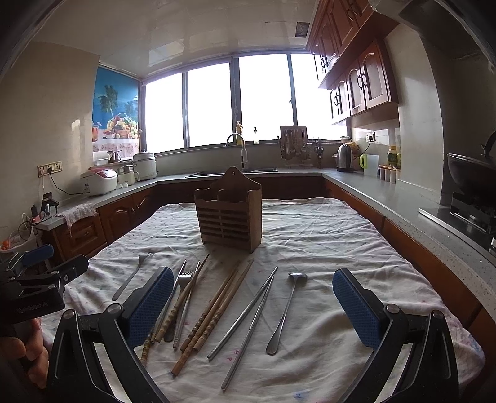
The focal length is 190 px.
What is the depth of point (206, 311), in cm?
25.1
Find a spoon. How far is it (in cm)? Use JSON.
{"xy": [287, 310], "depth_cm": 24.9}
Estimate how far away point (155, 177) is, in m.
1.934
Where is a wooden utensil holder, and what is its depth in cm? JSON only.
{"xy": [231, 213], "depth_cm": 41.5}
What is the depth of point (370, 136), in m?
1.423
